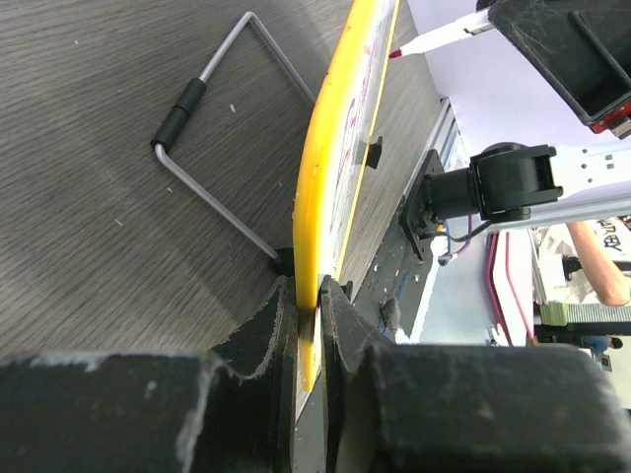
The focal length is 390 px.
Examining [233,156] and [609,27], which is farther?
[233,156]

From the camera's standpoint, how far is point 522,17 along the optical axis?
0.579ft

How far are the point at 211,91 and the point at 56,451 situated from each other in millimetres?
242

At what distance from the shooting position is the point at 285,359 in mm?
74

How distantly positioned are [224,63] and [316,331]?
0.664 ft

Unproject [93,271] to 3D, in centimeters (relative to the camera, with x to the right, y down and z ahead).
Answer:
(-9.7, 1.4, 16.7)

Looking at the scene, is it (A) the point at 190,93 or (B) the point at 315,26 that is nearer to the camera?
(A) the point at 190,93

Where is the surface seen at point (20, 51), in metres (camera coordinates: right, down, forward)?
(-0.122, -0.077, 0.157)

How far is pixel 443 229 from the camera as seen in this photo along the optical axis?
1.846 feet

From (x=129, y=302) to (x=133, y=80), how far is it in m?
0.113

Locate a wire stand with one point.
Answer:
[178, 113]

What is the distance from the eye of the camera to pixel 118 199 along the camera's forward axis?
182 millimetres

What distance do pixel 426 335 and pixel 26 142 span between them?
42.8 cm

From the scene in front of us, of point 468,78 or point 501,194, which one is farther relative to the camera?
point 468,78

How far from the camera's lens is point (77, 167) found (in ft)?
0.553

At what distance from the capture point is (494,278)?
0.755 meters

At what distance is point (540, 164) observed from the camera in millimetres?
424

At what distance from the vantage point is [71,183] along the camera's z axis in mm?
166
